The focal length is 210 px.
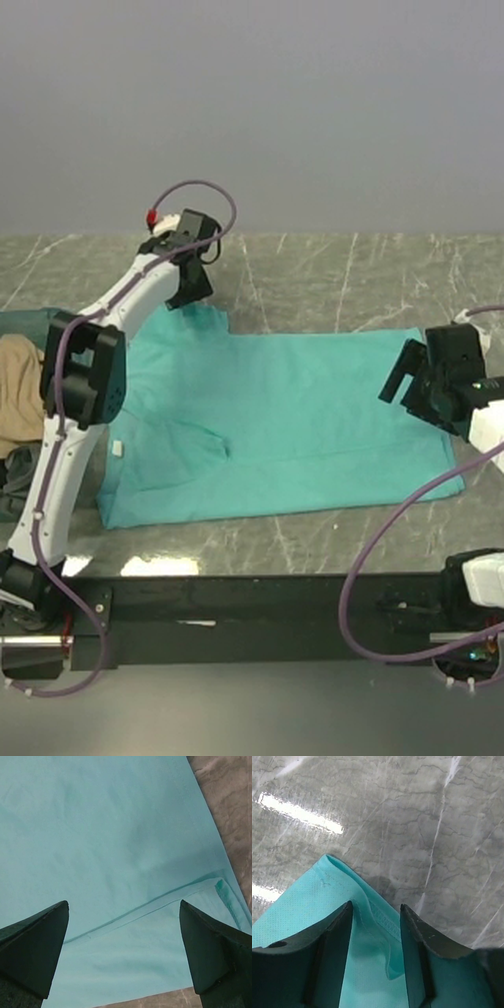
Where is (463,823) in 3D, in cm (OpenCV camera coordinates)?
(6.3, -4.3, 14.8)

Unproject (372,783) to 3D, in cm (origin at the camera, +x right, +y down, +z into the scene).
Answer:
(-0.4, -6.6, 13.7)

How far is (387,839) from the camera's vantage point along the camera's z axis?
0.481ft

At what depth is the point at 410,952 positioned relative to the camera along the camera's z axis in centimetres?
8.7

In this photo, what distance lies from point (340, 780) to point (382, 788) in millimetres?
28

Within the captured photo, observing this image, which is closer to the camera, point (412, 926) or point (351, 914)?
point (412, 926)

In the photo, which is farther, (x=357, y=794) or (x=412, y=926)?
(x=357, y=794)

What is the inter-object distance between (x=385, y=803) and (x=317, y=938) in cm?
10.0

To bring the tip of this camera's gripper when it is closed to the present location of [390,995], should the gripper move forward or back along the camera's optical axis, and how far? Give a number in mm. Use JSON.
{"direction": "forward", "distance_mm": 20}

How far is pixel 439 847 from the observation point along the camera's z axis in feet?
0.494

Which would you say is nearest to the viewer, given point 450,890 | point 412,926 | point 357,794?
point 412,926

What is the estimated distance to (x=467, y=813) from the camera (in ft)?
0.480

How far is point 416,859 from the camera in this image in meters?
0.152

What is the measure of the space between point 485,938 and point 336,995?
0.436 ft

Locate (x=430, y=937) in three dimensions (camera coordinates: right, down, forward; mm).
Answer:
(22, 23, 84)

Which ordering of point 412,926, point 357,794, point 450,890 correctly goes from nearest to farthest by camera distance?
1. point 412,926
2. point 357,794
3. point 450,890

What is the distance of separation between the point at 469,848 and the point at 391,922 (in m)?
0.081

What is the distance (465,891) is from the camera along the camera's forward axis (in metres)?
0.160

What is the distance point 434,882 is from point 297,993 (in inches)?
4.75

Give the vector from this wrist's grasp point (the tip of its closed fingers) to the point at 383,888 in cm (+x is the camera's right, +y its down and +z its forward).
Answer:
(0.6, -1.4, 0.6)

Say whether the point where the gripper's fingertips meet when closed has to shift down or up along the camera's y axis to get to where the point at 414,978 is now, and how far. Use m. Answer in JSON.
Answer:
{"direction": "down", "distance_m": 0.018}

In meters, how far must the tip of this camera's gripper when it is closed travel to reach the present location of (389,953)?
0.041

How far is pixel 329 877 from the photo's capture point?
14.7 cm

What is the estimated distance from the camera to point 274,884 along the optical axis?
5.84 inches

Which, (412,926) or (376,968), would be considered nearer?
(412,926)

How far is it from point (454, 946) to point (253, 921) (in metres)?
0.144

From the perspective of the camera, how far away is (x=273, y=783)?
0.133m
